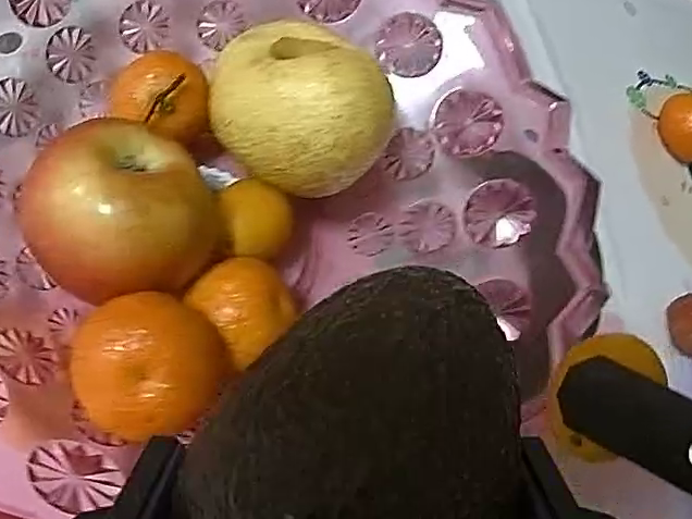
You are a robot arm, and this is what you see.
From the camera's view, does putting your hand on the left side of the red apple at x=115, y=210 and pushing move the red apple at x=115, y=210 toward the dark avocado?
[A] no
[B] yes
[B] yes
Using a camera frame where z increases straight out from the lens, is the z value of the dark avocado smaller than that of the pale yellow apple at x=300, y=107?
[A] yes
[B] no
[A] yes
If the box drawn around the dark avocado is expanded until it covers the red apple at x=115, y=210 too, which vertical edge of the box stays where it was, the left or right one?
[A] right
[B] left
[A] right
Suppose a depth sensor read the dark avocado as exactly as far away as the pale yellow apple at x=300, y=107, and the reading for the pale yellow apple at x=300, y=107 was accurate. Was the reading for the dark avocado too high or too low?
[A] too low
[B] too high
[B] too high
